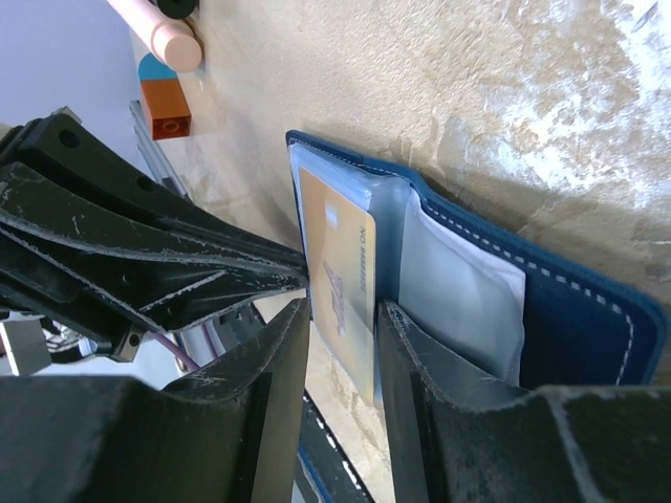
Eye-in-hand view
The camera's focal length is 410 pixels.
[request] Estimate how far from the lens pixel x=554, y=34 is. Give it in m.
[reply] 0.08 m
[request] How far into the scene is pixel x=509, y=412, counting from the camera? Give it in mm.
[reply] 39 mm
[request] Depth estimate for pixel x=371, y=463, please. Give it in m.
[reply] 0.22 m
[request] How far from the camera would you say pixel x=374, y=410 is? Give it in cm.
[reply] 20 cm
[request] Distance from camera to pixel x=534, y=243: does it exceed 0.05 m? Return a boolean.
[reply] true
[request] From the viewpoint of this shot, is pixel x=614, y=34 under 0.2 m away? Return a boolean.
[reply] true
